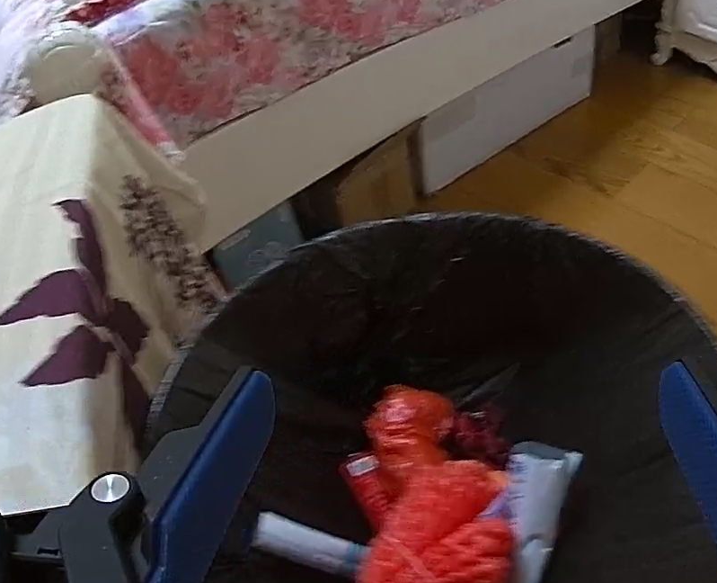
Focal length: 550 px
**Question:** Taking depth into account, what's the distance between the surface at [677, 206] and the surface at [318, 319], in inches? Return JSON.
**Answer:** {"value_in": 41.5}

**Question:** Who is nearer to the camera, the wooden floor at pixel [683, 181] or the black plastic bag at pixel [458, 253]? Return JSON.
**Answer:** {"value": "black plastic bag"}

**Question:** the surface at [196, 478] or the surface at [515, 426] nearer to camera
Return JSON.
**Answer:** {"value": "surface at [196, 478]"}

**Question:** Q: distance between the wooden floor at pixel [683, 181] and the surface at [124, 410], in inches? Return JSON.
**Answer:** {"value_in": 50.2}

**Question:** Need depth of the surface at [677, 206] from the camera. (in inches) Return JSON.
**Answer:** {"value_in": 42.0}

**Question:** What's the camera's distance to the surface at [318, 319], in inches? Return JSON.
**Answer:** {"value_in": 12.7}

